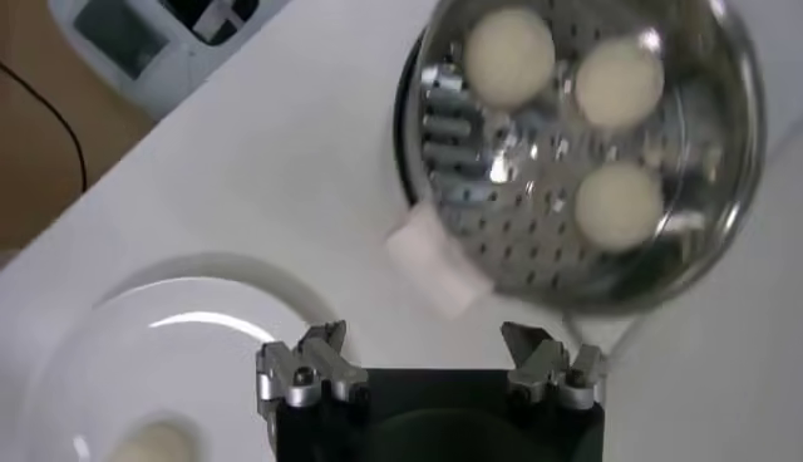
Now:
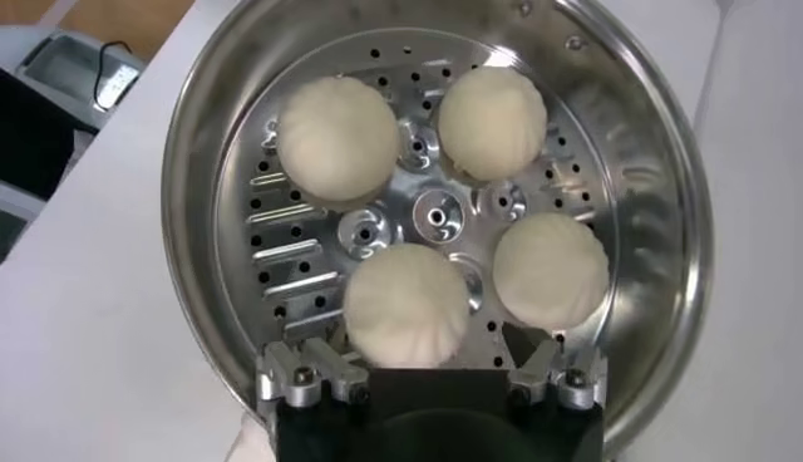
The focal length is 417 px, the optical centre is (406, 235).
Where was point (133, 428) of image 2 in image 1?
[273, 220]
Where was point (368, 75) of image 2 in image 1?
[541, 17]
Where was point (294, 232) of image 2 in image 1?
[455, 115]
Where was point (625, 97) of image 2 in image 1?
[727, 98]
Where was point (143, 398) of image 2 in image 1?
[284, 202]
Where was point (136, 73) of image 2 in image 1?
out of view
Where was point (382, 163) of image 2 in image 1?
[534, 86]
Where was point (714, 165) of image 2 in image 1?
[774, 187]
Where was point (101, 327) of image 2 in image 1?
[268, 141]
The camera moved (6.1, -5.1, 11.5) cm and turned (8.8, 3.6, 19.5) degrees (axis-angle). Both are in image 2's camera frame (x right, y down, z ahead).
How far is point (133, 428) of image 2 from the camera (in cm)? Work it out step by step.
Match in image 1: (273, 220)
Lens distortion: small
With the camera's turn undone = (273, 220) rotated by (-8.8, -3.6, -19.5) degrees = (256, 335)
Shift in x = 256 - 133 = 123 px
Pixels from centre = 256 - 406 = -150 px
Depth = (focal length * move right - pixels from centre * move ahead) / shift = (417 * 6.1 - (-150) * 11.5) / 123 = (2543.7 - (-1725)) / 123 = 4268.7 / 123 = 34.7 cm
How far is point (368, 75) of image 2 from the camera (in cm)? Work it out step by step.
Match in image 1: (541, 17)
Lens distortion: small
With the camera's turn undone = (541, 17) rotated by (-8.8, -3.6, -19.5) degrees = (442, 69)
Shift in x = 442 - 368 = 74 px
Pixels from centre = 442 - 406 = 36 px
Depth = (focal length * move right - pixels from centre * move ahead) / shift = (417 * 6.1 - 36 * 11.5) / 74 = (2543.7 - 414) / 74 = 2129.7 / 74 = 28.8 cm
